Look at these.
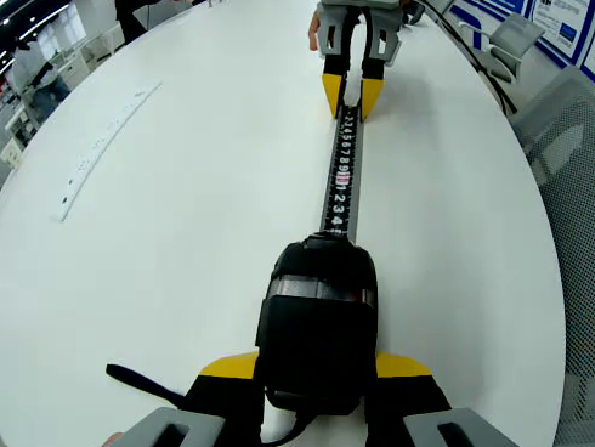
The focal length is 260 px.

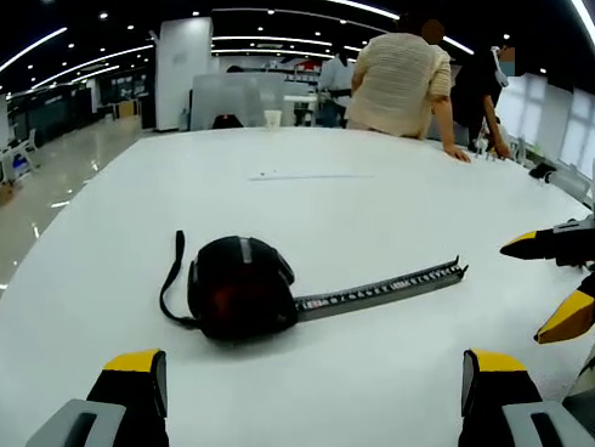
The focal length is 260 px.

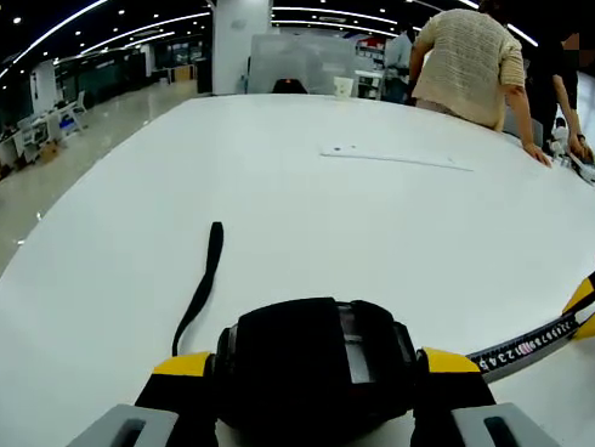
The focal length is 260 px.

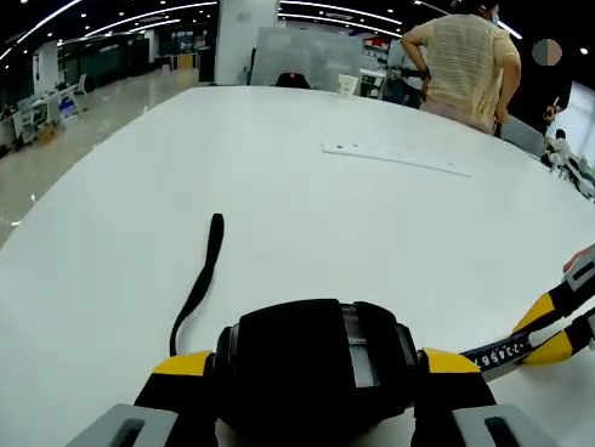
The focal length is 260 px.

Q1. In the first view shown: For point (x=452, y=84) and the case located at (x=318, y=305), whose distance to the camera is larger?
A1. point (x=452, y=84)

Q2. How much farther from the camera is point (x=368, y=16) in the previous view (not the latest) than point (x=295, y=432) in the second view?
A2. 4.175 metres

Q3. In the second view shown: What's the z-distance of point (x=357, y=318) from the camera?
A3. 0.241 metres

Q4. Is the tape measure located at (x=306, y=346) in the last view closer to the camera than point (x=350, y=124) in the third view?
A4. yes

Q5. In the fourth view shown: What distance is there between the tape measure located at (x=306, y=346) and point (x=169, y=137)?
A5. 0.472 metres

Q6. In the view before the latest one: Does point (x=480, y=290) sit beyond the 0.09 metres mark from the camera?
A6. yes

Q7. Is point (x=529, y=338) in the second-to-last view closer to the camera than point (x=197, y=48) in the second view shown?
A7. yes

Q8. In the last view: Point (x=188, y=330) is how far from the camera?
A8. 0.159 metres

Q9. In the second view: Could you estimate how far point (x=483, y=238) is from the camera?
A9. 0.390 metres

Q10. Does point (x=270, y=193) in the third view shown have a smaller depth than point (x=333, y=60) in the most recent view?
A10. yes

